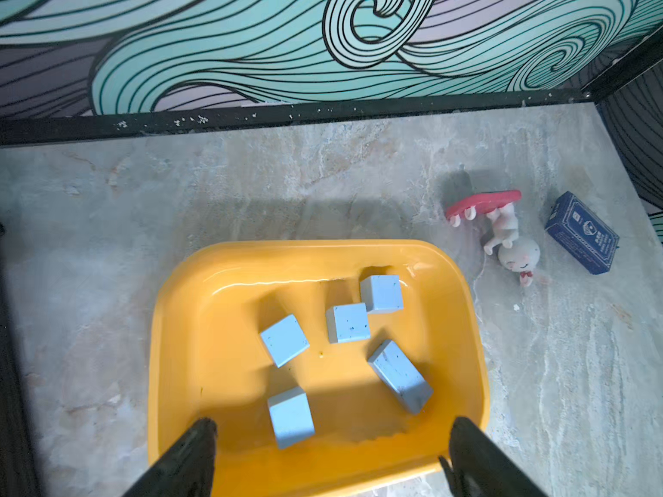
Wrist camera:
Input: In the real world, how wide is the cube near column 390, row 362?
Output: approx. 3.0 centimeters
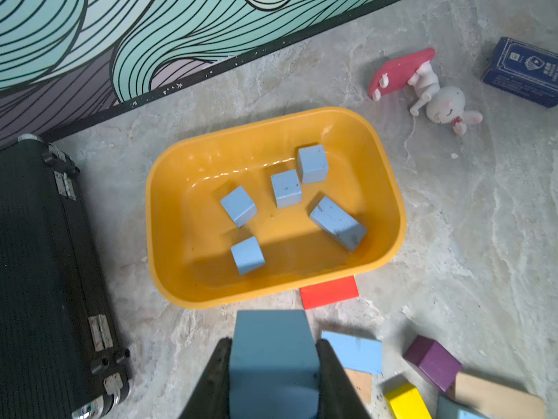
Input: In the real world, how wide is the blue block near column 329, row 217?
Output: approx. 3.0 centimeters
